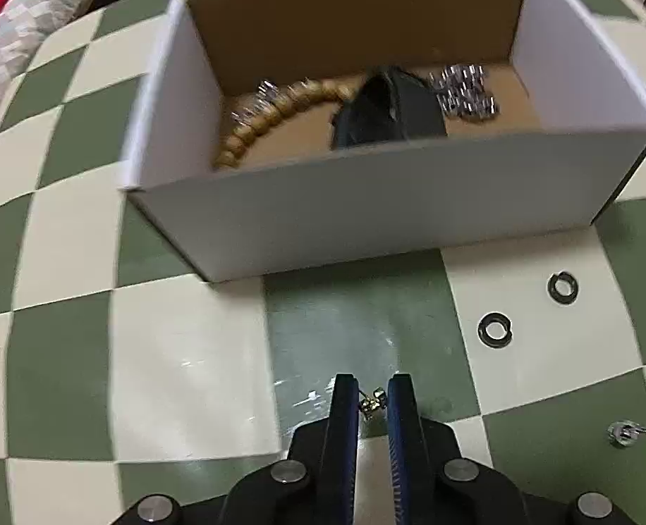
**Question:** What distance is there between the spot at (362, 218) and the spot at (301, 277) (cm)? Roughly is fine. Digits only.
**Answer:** 4

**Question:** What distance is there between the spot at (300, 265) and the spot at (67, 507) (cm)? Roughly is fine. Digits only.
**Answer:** 16

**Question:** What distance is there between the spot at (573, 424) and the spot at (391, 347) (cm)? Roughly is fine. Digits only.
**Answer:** 8

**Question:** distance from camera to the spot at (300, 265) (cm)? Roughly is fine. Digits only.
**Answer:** 18

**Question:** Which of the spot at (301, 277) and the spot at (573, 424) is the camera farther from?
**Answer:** spot at (301, 277)

